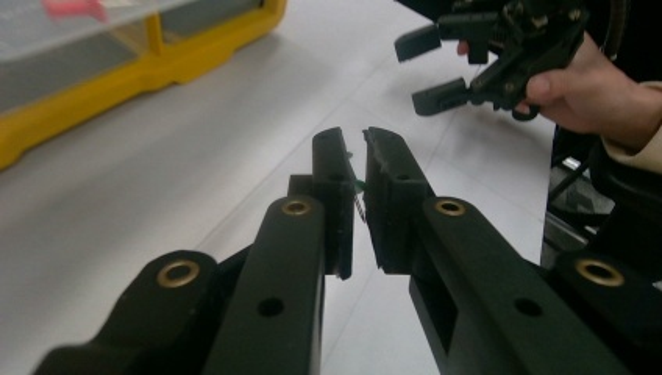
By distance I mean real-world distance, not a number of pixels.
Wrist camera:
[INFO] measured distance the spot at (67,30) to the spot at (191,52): 16.8 cm
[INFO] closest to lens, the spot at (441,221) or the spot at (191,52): the spot at (441,221)
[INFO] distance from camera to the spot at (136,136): 22.1 cm
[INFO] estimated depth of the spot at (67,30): 9.1 cm
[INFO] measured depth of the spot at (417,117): 32.5 cm
